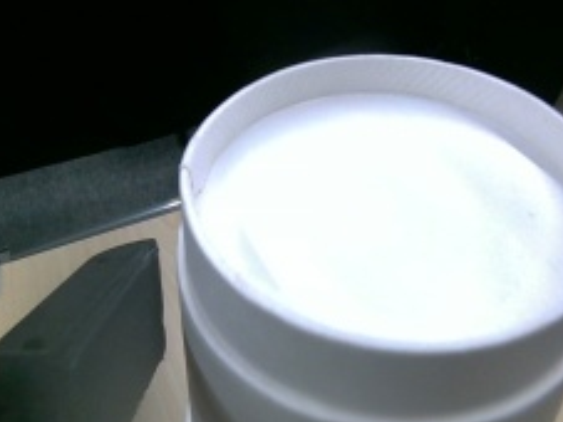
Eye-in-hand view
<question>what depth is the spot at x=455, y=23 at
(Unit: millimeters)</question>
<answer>Depth: 1084 millimeters.</answer>
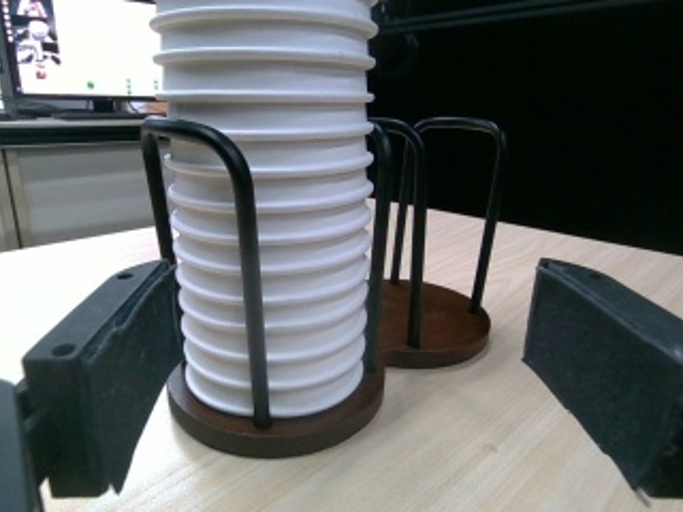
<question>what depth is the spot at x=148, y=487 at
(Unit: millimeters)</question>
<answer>Depth: 167 millimeters.</answer>
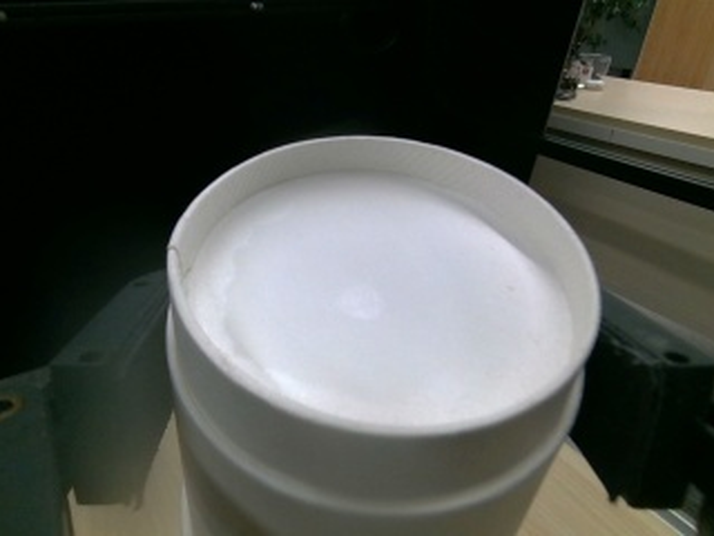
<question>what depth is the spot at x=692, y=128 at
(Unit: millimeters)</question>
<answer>Depth: 1282 millimeters.</answer>
